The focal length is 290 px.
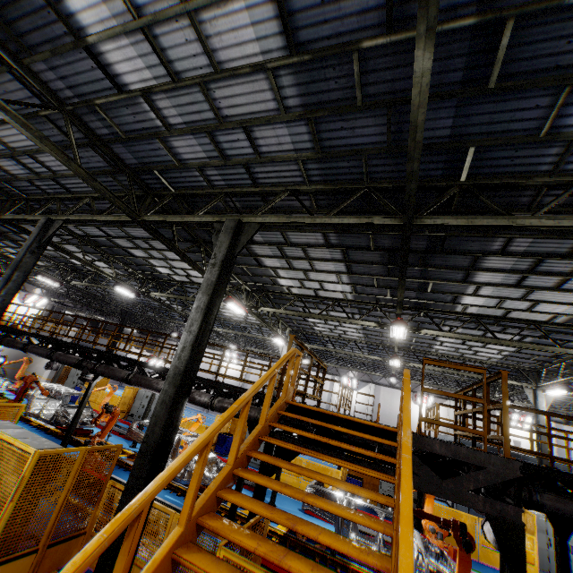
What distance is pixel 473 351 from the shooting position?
53.1ft

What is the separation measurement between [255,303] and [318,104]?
45.8ft

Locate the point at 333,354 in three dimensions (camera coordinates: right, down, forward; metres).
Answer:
(4.57, 6.57, 27.84)

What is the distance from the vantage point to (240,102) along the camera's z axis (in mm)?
5516

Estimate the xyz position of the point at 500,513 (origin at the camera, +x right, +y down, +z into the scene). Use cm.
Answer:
(312, 330, 417)

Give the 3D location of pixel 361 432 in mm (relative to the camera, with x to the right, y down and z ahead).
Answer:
(1261, 2469, 4832)

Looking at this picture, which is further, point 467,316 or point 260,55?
point 467,316

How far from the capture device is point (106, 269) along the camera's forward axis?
1908 cm

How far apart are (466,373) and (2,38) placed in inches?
889

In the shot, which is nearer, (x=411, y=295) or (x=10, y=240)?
(x=411, y=295)

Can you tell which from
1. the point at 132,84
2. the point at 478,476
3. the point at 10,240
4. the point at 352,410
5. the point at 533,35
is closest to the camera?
the point at 533,35

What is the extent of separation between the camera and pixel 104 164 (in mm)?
8398

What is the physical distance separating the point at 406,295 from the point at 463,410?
5270mm

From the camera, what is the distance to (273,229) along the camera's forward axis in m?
9.36

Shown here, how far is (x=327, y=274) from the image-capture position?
11.7 meters

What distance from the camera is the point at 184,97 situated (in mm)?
5699

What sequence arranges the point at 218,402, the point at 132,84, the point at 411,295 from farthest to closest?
1. the point at 411,295
2. the point at 218,402
3. the point at 132,84

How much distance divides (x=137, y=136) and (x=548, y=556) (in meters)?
21.8

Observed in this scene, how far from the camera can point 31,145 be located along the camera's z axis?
27.6ft

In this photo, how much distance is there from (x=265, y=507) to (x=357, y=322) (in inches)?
404

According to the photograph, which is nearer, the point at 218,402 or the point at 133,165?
the point at 133,165

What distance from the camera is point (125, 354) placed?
1190 inches

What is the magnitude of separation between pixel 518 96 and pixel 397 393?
3211cm
